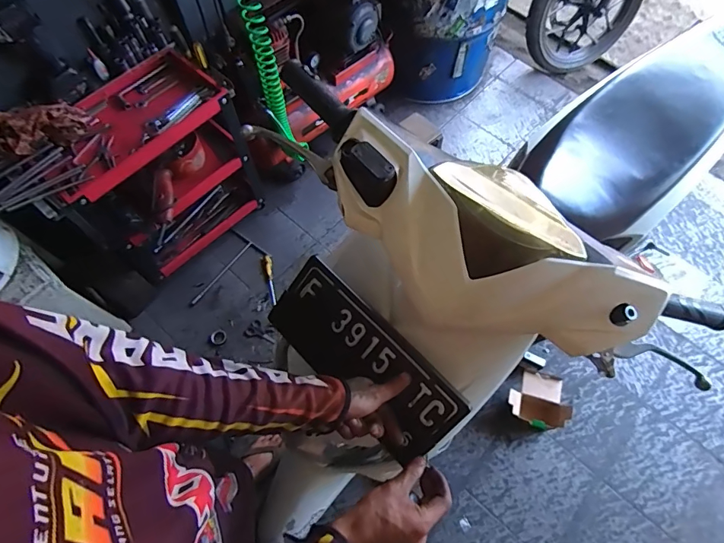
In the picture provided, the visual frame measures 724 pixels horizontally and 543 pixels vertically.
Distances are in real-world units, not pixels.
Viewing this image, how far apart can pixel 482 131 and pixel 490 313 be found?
4.930 ft

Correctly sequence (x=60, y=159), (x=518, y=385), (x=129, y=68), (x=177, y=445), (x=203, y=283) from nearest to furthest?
(x=177, y=445)
(x=60, y=159)
(x=129, y=68)
(x=518, y=385)
(x=203, y=283)

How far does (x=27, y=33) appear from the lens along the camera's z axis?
0.957 metres

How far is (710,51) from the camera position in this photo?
2.939ft

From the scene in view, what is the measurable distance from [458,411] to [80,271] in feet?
4.164

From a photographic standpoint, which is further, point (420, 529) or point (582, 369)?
point (582, 369)

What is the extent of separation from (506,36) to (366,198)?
2.089 m

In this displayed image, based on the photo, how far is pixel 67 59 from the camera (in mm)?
1111

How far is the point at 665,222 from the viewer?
63.91 inches

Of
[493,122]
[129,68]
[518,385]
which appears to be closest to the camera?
[129,68]

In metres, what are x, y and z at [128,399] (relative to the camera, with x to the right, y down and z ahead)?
(-0.216, 0.119, 0.394)

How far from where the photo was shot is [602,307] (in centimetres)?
46.7

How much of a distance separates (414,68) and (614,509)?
165.4cm

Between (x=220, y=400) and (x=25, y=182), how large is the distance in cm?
92.1

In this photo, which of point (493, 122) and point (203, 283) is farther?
point (493, 122)

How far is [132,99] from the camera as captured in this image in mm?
1156

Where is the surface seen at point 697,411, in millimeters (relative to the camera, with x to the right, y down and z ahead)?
(1067, 446, 1351)

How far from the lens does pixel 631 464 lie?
4.206ft

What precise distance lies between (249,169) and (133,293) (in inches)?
22.74

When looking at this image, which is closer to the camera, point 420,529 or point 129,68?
point 420,529

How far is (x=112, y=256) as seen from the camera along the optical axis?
1.305m

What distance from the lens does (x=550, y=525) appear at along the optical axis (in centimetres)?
121.3

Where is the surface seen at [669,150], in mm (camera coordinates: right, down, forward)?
(613, -242, 847)
